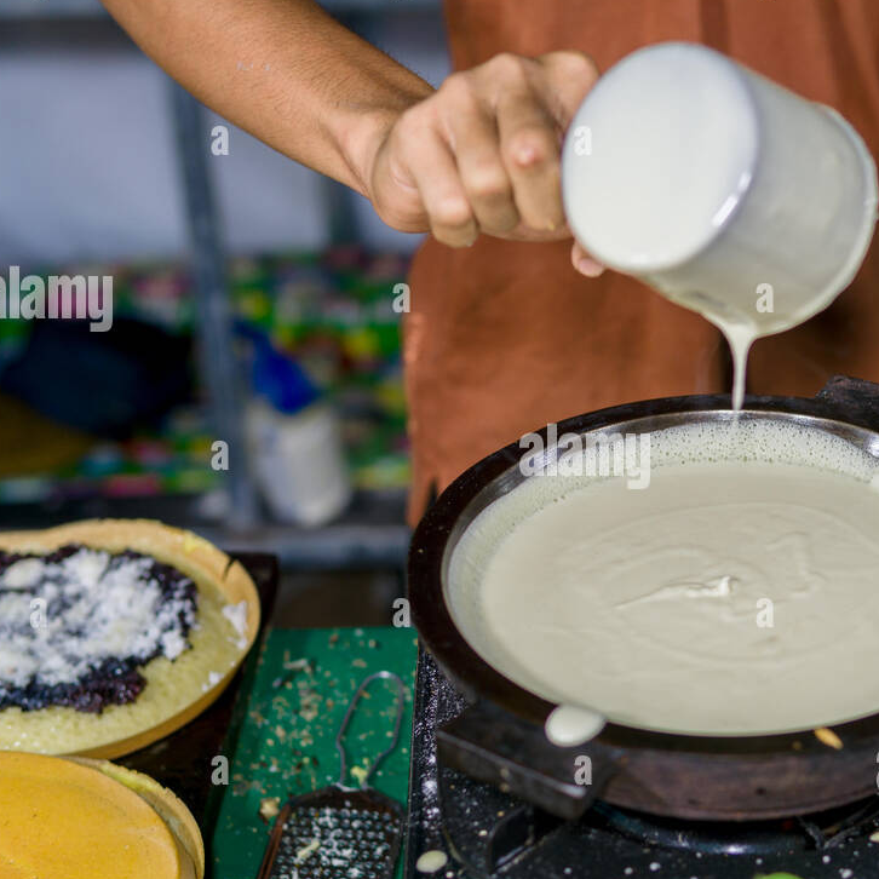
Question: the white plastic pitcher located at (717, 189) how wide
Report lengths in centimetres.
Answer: 9.6 centimetres.

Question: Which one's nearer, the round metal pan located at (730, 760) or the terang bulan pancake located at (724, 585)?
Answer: The round metal pan.

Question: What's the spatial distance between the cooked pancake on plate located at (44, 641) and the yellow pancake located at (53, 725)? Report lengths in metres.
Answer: 0.070 metres.

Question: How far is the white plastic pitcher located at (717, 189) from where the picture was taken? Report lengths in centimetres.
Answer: 82.3 centimetres.

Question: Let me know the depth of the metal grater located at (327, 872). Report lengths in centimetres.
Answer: 94.7 centimetres.

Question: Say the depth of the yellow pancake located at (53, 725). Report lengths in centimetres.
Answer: 103.1 centimetres.

